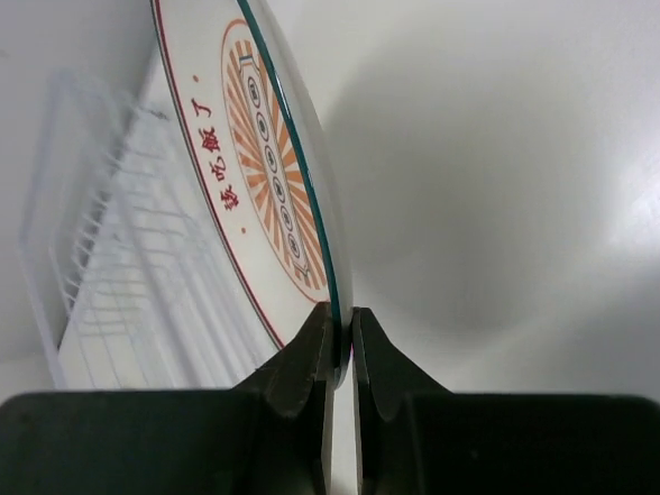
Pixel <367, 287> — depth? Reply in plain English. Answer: Pixel <367, 287> is at a depth of 12.4 inches.
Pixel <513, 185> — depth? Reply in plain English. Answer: Pixel <513, 185> is at a depth of 9.2 inches.
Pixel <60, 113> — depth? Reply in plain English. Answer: Pixel <60, 113> is at a depth of 24.7 inches.
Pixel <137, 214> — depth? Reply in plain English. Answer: Pixel <137, 214> is at a depth of 23.0 inches.
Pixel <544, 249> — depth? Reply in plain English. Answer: Pixel <544, 249> is at a depth of 8.9 inches.
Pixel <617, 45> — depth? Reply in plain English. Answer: Pixel <617, 45> is at a depth of 7.6 inches.
